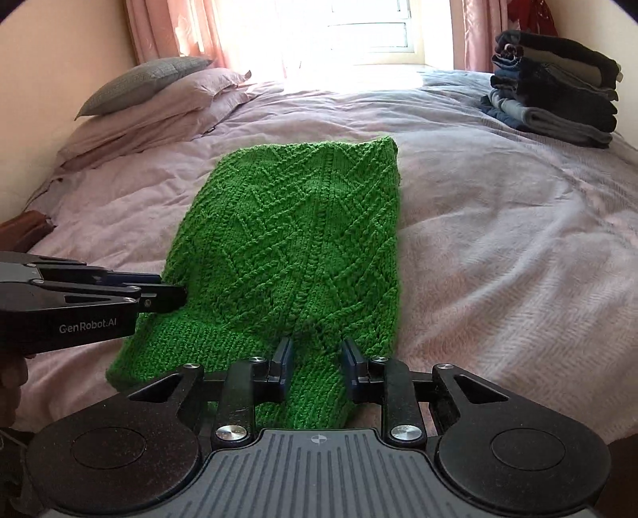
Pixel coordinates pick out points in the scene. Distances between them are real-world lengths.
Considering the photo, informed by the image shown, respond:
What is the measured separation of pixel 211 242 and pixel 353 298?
107 millimetres

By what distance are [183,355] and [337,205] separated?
14.6cm

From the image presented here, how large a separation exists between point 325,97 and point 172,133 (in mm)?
470

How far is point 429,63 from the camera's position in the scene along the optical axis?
200.2 centimetres

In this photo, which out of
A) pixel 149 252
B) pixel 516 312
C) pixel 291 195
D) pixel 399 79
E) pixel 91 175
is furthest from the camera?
pixel 399 79

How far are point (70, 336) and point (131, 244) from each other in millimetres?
258

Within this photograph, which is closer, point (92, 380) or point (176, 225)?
point (92, 380)

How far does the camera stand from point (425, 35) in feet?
6.148

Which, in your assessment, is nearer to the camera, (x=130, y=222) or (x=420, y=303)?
(x=420, y=303)

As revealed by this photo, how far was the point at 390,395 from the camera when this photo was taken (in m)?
0.074

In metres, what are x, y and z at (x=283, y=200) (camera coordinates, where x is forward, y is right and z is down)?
(0.215, -0.027, -0.056)

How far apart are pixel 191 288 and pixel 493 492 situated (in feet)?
0.667

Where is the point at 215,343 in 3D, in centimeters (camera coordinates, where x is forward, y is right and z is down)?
(15.3, -5.7, 3.7)

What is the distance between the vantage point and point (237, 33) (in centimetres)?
137.5

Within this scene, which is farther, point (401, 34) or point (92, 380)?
point (401, 34)

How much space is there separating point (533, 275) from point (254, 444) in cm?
22.1

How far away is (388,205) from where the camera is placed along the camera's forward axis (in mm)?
217

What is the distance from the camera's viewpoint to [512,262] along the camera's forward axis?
0.204m

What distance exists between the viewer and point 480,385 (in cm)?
7.3

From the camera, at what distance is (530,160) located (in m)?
0.326

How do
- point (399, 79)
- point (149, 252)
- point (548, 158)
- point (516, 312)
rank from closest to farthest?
point (516, 312)
point (149, 252)
point (548, 158)
point (399, 79)

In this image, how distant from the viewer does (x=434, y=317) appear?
188 mm

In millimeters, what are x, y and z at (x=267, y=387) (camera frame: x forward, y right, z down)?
(93, -17, 37)
